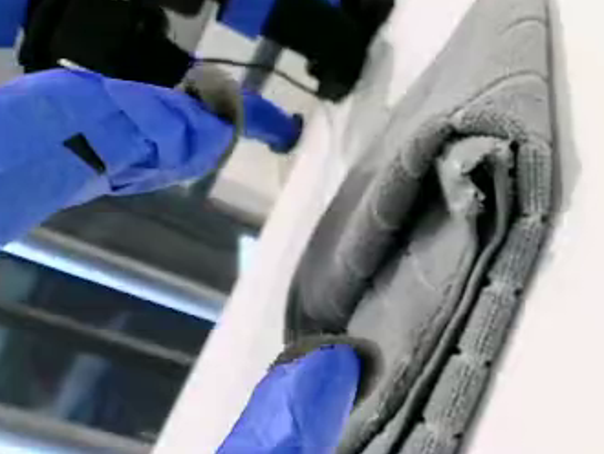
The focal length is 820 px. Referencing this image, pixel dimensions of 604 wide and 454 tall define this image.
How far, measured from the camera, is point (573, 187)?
0.252 meters

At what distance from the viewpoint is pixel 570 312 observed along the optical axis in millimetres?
226

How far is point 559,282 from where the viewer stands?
23.8 cm

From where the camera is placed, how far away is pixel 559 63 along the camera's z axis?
0.301 metres

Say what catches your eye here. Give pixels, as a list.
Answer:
- layered towel [445, 235]

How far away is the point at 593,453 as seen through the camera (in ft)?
0.627

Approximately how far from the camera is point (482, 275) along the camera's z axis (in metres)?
0.258

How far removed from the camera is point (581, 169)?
253 mm
